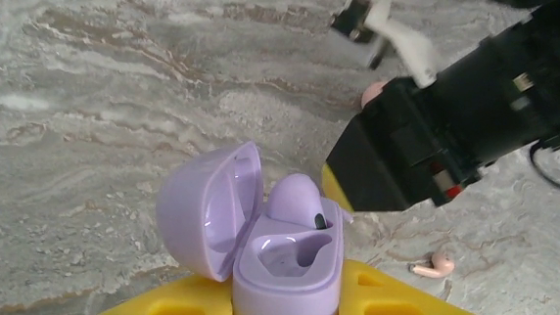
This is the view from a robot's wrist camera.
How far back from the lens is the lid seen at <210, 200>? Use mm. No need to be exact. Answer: 70 mm
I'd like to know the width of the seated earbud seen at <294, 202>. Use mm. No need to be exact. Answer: 12 mm
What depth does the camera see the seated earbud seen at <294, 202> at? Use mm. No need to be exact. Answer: 87 mm
